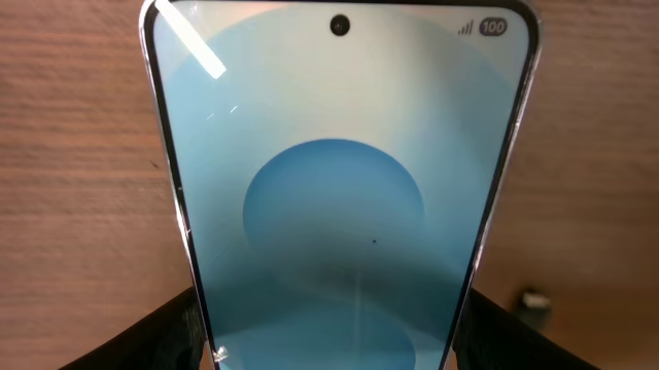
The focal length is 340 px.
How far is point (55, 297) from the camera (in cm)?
12.9
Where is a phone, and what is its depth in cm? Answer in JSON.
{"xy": [340, 104], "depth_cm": 6.6}
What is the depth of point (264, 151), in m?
0.070
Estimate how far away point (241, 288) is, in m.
0.084
